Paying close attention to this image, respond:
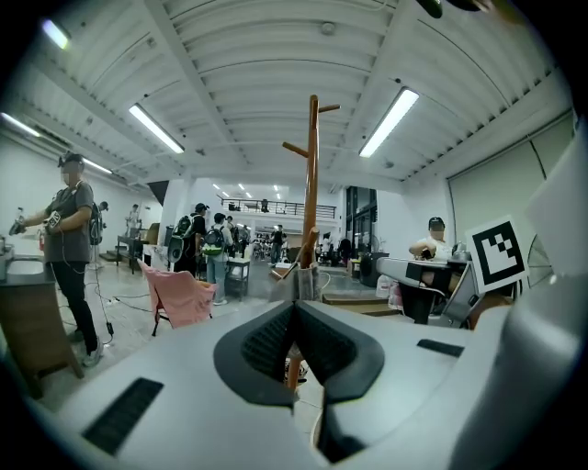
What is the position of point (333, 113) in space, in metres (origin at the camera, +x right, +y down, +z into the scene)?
(0.575, -1.754, 1.601)

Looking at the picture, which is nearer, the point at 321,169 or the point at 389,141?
the point at 389,141

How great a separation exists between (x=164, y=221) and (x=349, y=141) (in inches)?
207.80

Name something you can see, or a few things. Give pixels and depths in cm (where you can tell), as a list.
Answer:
- stand (311, 201): 37.2 cm
- bag (306, 283)

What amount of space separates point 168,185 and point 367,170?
5740 millimetres

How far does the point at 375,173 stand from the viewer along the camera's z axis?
312.3 cm

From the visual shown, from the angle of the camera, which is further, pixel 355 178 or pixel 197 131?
pixel 355 178

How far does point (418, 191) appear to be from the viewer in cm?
265.3

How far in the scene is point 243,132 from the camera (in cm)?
208.3

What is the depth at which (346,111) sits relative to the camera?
1.531 metres

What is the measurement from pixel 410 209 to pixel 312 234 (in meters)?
4.037

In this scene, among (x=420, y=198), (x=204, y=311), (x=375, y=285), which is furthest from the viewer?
(x=375, y=285)

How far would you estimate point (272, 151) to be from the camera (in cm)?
265.1

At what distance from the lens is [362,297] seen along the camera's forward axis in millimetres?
2796

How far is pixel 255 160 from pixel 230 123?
118.2 centimetres

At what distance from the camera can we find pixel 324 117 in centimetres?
169.2

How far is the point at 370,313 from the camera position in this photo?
234.3 cm

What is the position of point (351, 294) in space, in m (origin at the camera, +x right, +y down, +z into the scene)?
(1.371, 1.454, 3.046)
